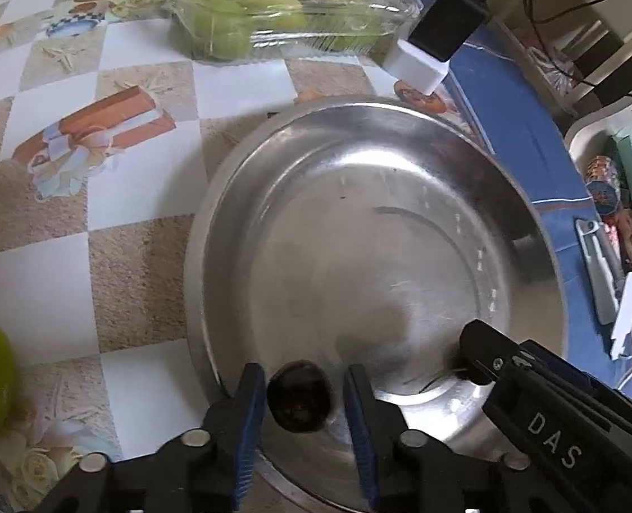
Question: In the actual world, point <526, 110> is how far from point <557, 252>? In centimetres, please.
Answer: 18.4 cm

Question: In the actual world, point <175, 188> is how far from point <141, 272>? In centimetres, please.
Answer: 4.7 cm

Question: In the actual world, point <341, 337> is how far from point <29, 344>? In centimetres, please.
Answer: 15.6 cm

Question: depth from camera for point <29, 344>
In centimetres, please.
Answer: 11.7 cm

